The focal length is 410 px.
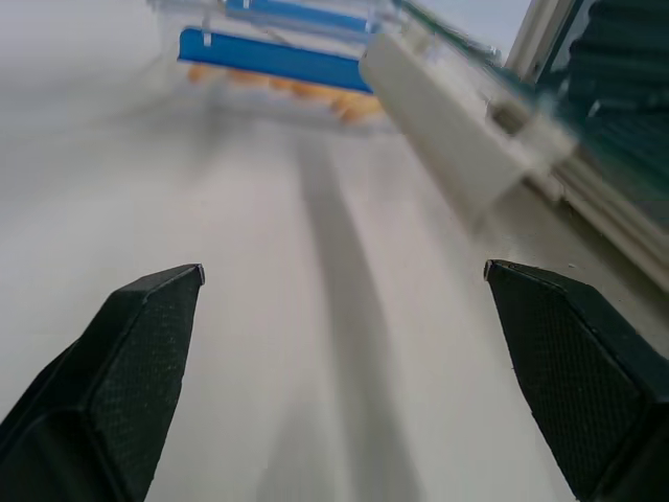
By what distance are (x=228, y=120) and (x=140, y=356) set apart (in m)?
0.260

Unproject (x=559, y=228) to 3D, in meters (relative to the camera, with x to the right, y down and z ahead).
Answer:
(0.139, -0.012, 0.246)

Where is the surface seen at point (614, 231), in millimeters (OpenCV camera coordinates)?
(159, -9, 227)

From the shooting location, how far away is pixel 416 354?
163 millimetres

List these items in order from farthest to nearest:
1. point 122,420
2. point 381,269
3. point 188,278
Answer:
point 381,269
point 188,278
point 122,420

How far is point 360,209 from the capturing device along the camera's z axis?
235 millimetres

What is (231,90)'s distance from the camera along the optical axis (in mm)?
337

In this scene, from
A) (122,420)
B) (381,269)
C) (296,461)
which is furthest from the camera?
(381,269)

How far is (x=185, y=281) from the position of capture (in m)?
0.090

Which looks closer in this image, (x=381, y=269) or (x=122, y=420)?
(x=122, y=420)

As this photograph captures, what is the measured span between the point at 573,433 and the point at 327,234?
15.7cm

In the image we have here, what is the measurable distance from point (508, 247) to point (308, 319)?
0.407ft

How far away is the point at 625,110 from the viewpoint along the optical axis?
0.317m

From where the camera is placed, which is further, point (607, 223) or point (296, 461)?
point (607, 223)

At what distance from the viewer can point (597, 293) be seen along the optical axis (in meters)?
0.072

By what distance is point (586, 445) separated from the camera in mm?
65

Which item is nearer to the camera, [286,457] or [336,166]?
[286,457]

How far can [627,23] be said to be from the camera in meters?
0.275

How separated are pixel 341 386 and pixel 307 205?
11.4 centimetres

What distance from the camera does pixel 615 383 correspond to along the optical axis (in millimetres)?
60

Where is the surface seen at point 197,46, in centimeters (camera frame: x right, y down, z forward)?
(-8.3, -12.8, 26.1)

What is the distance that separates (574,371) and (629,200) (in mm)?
198

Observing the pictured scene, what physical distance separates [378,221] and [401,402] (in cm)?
10.9
